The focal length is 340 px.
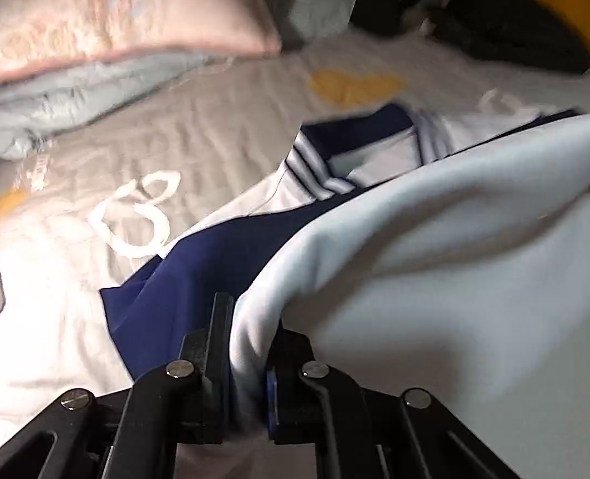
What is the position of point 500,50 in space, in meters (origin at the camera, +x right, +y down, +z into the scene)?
(0.334, -0.276, 0.390)

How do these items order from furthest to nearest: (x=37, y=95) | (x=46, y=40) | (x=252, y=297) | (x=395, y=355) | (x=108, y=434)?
(x=37, y=95), (x=46, y=40), (x=395, y=355), (x=252, y=297), (x=108, y=434)

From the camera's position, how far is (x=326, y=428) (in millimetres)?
59

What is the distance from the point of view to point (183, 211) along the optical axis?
325mm

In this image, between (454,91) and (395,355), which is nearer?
(395,355)

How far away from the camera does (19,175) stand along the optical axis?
42.2cm

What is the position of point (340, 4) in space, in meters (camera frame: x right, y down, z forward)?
(0.110, -0.458, 0.546)

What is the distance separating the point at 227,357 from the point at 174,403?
0.021 metres

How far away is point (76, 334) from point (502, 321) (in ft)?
0.983

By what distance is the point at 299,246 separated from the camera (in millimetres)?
99

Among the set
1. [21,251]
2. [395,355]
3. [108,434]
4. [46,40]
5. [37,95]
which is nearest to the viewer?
[108,434]

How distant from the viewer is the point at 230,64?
0.512 m

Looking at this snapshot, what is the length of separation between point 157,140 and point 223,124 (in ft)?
0.321

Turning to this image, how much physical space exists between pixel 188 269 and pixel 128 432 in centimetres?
16.2

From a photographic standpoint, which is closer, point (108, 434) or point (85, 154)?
point (108, 434)

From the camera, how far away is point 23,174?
41.9cm

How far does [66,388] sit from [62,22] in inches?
21.46

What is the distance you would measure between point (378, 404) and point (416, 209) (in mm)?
66

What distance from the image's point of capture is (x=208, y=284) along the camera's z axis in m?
0.204

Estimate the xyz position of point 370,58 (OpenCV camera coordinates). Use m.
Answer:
(0.129, -0.280, 0.470)

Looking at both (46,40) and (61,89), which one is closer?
(46,40)

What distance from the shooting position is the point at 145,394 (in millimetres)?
62

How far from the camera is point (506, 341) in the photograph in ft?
0.381
